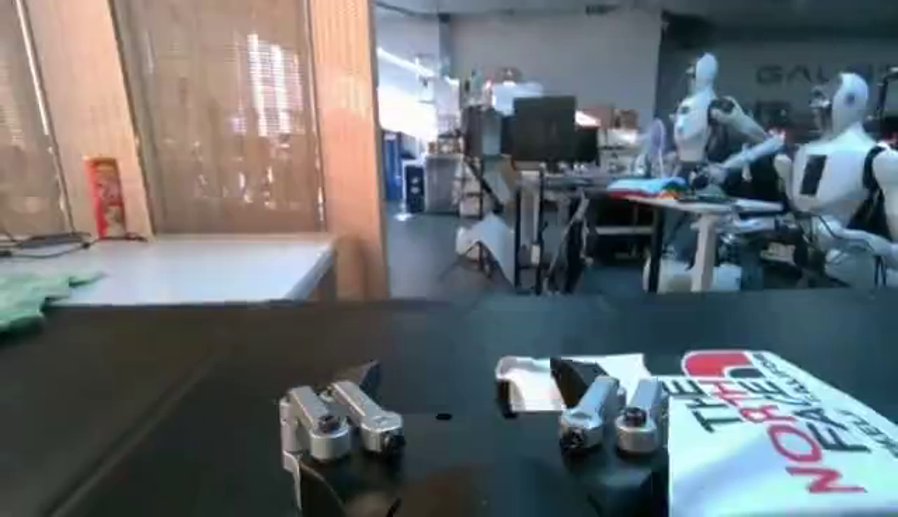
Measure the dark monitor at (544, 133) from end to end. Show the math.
Actual size ≈ 31.8 cm
Opposite edges: (544, 97), (544, 160)
Size in the image = 160 − 97 = 63 px
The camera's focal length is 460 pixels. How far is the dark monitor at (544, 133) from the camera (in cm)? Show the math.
Distance = focal length × actual size ÷ size in the image = 460 × 31.8 ÷ 63 = 232.2 cm
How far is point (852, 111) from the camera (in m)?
1.81
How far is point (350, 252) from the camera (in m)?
1.28
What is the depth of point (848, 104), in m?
1.80
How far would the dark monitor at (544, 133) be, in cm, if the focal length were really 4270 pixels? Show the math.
Distance = focal length × actual size ÷ size in the image = 4270 × 31.8 ÷ 63 = 2155.3 cm
